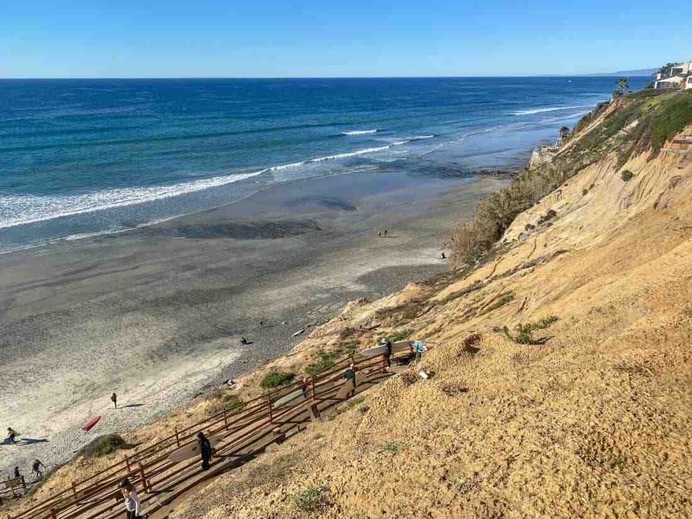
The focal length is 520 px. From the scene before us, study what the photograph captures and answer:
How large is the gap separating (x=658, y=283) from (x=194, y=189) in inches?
2026

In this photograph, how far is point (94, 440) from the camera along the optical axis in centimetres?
1842

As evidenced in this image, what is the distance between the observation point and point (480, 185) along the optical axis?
61125 mm

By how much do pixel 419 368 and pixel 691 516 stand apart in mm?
7457

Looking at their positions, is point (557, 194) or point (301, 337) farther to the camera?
point (557, 194)

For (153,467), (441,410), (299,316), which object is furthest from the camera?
(299,316)

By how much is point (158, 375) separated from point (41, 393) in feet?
16.4

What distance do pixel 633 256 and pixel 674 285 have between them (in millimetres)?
3983

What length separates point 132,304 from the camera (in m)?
31.8

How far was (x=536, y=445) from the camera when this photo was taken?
910 cm

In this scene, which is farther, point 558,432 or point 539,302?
point 539,302

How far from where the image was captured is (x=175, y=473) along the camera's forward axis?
44.5 feet

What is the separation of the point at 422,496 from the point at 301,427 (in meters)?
6.50

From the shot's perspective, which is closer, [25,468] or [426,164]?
[25,468]

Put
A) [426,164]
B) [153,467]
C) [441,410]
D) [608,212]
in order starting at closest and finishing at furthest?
[441,410]
[153,467]
[608,212]
[426,164]

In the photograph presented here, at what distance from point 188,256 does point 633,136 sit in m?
31.3

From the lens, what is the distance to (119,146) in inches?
3022

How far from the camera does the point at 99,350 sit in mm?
26641

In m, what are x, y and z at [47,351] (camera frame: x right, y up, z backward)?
(-15.29, -4.74, -26.48)

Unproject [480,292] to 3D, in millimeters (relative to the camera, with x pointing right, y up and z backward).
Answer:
(5851, -1446, -22422)

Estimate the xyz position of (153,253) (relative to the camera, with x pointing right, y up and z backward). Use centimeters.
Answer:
(-1482, 44, -3988)

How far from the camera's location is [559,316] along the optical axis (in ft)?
50.8

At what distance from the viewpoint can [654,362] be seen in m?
10.9
